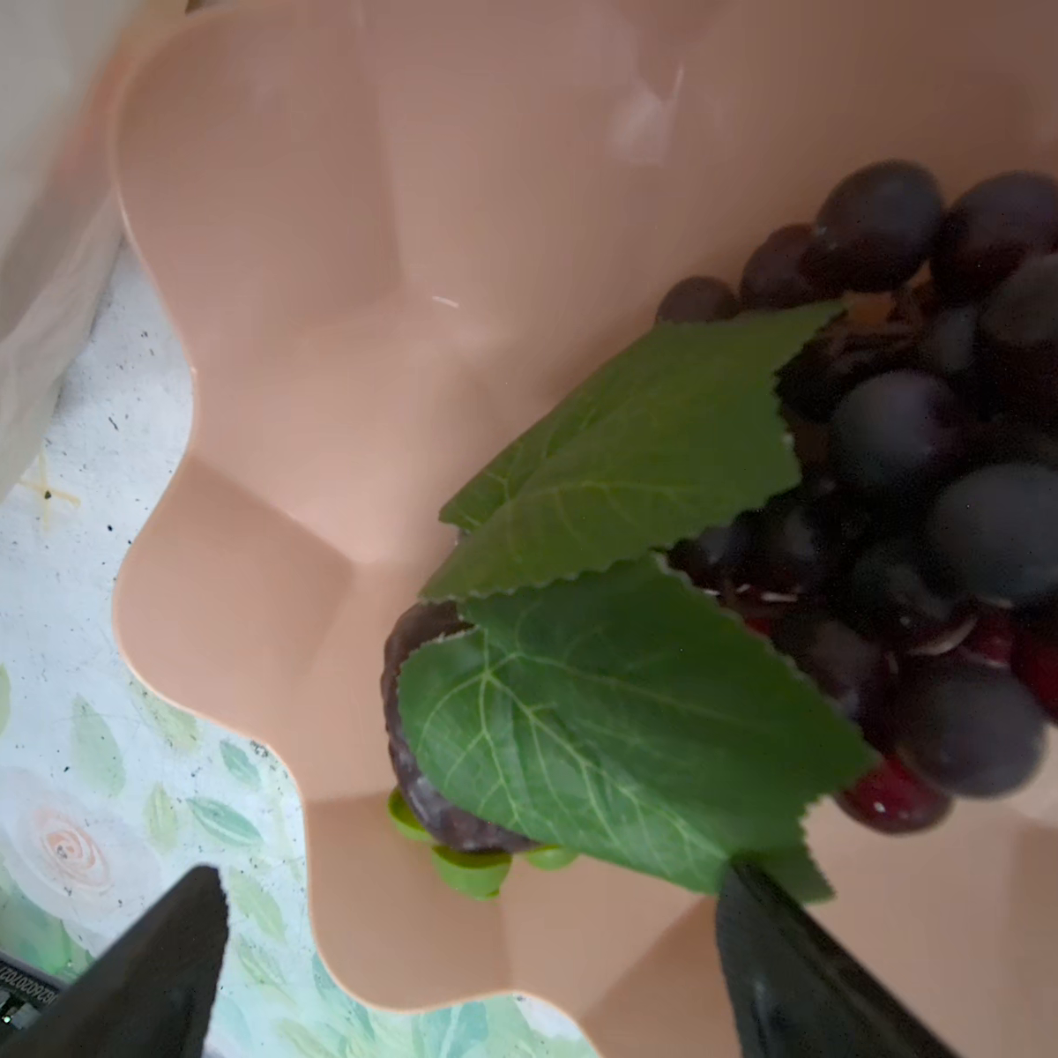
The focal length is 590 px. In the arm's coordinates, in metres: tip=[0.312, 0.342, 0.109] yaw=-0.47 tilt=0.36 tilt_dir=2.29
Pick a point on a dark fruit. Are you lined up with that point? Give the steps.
Dark fruit: at (420, 796)
Spot straight below the gripper: (499, 811)
Error right in the picture ~ -0.018 m
Error up in the picture ~ -0.005 m, ignoring height (the point only appears above the landing spot because of the viewpoint)
Picture right, in the arm's axes = (cos(yaw), sin(yaw)) = (cos(-0.47), sin(-0.47)) = (0.892, -0.453)
Picture up, in the arm's axes = (-sin(yaw), cos(yaw)) = (0.453, 0.892)
Move = error right * picture right + error up * picture up = -0.018 * (0.892, -0.453) + (-0.005) * (0.453, 0.892) = (-0.018, 0.004) m
Target = tip + move = (0.312, 0.342) + (-0.018, 0.004) = (0.294, 0.346) m
Length of the move = sqrt((-0.018)**2 + 0.004**2) = 0.018 m
Lined up (within 0.02 m)? 0.018 < 0.02, so yes
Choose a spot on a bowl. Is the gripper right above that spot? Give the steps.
Bowl: at (301, 320)
Spot straight below the gripper: (499, 811)
Error right in the picture ~ -0.053 m
Error up in the picture ~ 0.083 m
Picture right, in the arm's axes = (cos(yaw), sin(yaw)) = (cos(-0.47), sin(-0.47)) = (0.892, -0.453)
Picture up, in the arm's axes = (-sin(yaw), cos(yaw)) = (0.453, 0.892)
Move = error right * picture right + error up * picture up = -0.053 * (0.892, -0.453) + 0.083 * (0.453, 0.892) = (-0.010, 0.098) m
Target = tip + move = (0.312, 0.342) + (-0.010, 0.098) = (0.302, 0.440) m
Length of the move = sqrt((-0.010)**2 + 0.098**2) = 0.099 m
Lined up (within 0.02 m)? 0.099 >= 0.02, so no
